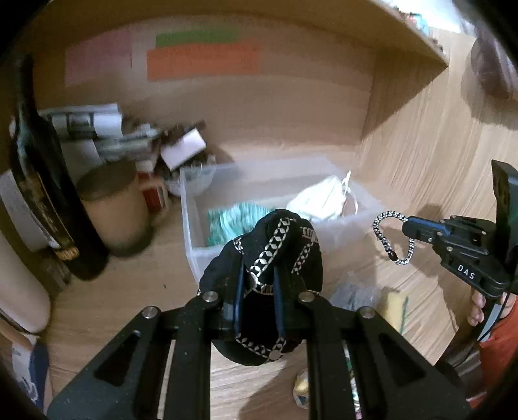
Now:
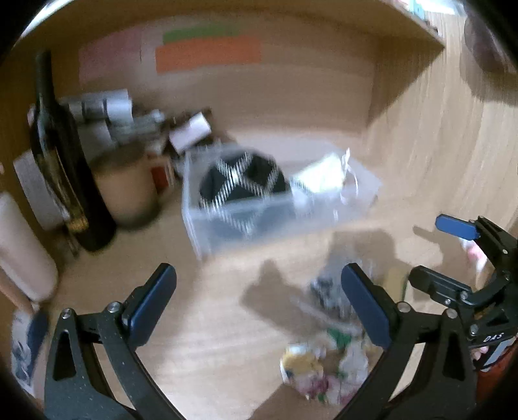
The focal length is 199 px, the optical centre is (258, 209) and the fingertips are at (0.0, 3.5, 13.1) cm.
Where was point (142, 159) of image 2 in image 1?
[134, 182]
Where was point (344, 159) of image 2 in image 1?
[345, 181]
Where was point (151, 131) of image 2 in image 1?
[142, 147]
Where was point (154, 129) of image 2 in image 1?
[145, 146]
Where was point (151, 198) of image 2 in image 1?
[144, 224]
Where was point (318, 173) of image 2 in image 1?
[319, 198]
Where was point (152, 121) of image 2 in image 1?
[143, 137]
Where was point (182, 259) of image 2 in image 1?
[184, 289]
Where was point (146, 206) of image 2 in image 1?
[139, 232]
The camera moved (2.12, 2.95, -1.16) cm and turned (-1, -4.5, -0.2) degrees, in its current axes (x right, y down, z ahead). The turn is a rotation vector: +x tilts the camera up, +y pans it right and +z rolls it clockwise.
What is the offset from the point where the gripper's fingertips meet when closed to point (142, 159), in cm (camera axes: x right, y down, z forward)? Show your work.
In image 1: (134, 182)
Lens distortion: too large to triangulate
Estimated depth ≈ 22.7 cm
Right of the camera ≈ -15.3 cm
Down from the camera ≈ -6.8 cm
Offset = (right, down, depth) - fingertips = (-15.3, -6.8, 22.7) - (0.0, 3.5, 13.1) = (-15.3, -10.3, 9.6) cm
Between the fingers? no
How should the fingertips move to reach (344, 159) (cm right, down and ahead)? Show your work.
In image 1: (345, 181)
Lens distortion: too large to triangulate
Estimated depth ≈ 29.4 cm
Right of the camera ≈ 14.1 cm
Down from the camera ≈ -8.2 cm
Offset = (right, down, depth) - fingertips = (14.1, -8.2, 29.4) - (0.0, 3.5, 13.1) = (14.1, -11.7, 16.3) cm
Between the fingers? no
